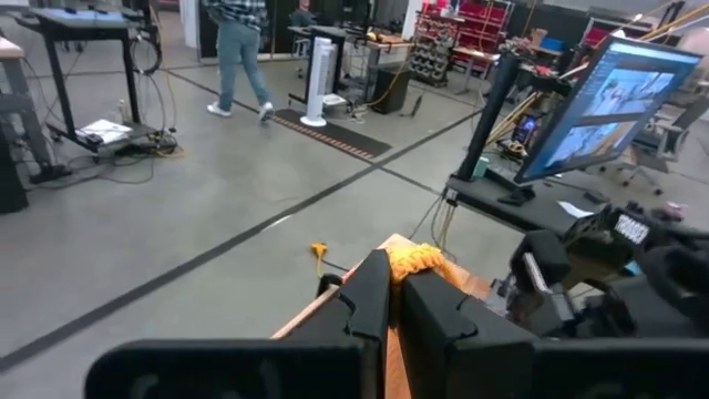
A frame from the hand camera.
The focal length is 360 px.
**please estimate depth for the point at <86, 134>
No need to be exact.**
2.7m

**please estimate depth for the point at <10, 172>
No need to be exact.**
2.0m

**please estimate depth for the point at <80, 239>
No need to be exact.**
2.0m

**please estimate depth for the point at <137, 221>
No need to be exact.**
2.2m

**please estimate depth for the point at <528, 267>
No need to be exact.**
0.3m

